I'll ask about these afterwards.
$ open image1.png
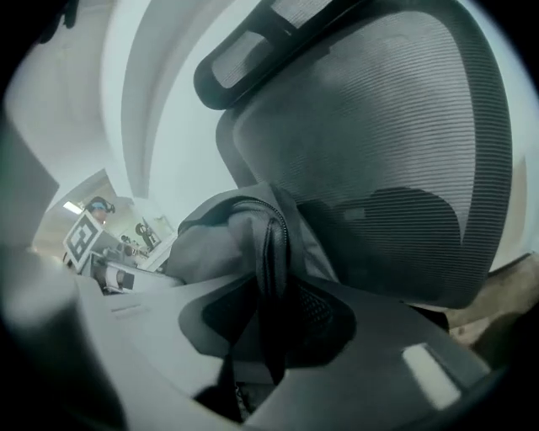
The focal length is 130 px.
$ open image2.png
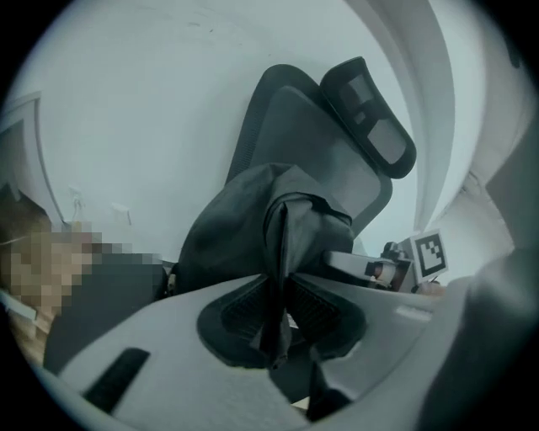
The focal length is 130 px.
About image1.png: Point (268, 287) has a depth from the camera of 90 millimeters.
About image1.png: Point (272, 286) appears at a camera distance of 90 millimeters.
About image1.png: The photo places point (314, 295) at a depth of 65 millimeters.
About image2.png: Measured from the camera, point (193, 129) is 190 millimeters away.
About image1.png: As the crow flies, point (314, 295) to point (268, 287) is 37 millimeters.
